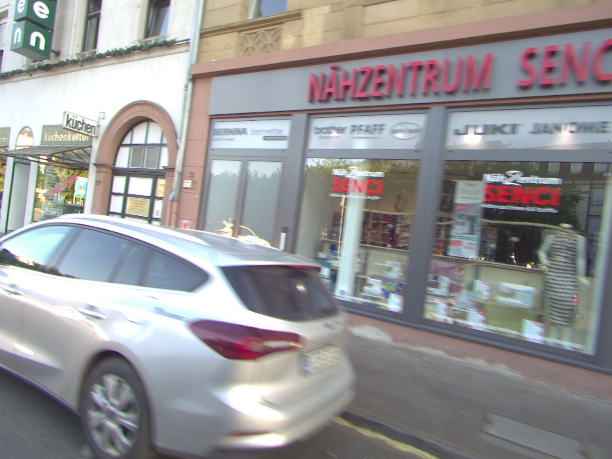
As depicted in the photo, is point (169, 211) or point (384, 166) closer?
point (169, 211)

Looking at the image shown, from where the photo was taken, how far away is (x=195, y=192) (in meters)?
8.28

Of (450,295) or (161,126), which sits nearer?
(450,295)

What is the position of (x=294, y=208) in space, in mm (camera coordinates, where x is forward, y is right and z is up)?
(6949, -210, 366)

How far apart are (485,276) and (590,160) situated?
2354mm

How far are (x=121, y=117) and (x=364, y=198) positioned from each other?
22.5 ft

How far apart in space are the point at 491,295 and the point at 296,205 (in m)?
3.61

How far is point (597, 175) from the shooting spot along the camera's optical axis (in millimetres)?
7371

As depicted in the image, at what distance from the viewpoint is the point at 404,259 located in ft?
23.9

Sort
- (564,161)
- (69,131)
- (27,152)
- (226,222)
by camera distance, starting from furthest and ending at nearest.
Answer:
(27,152) > (69,131) > (226,222) > (564,161)

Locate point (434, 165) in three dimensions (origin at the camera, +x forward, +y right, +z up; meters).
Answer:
(5.77, 1.90, 0.91)

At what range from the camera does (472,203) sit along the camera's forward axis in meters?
6.27

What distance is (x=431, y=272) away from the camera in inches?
228

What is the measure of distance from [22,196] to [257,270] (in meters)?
13.8

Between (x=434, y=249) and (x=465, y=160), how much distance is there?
4.35 feet

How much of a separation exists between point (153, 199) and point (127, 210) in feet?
3.28

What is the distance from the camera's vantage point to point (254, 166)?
24.8 feet

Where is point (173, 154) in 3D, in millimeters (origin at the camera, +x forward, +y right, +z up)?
(8614, -2952, 1605)

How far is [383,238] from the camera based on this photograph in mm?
9355

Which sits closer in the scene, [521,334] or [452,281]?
[521,334]

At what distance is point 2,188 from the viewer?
14.6 m

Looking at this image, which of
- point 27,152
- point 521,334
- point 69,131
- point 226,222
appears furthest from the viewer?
point 27,152

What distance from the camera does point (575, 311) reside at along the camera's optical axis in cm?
515
